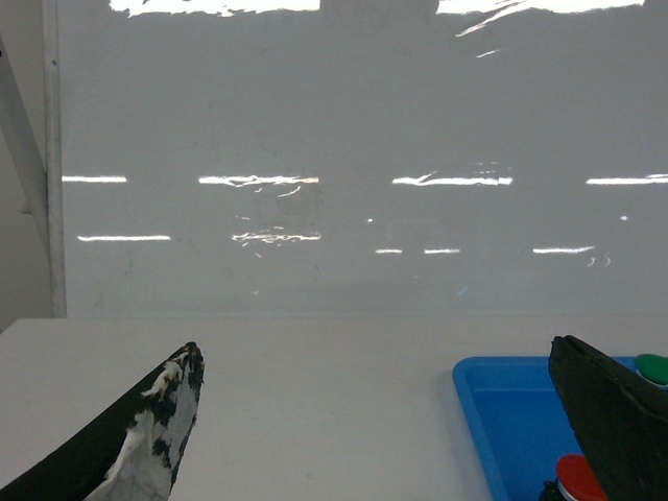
Q1. Which direction, left or right, aligns the end effector with the green-capped button at (652,365)? Tell me briefly.
A1. right

Q2. How far forward is the green-capped button at (652,365), measured from the fingertips along where the gripper points (metres)? Tell me briefly.
A2. About 0.217 m, forward only.

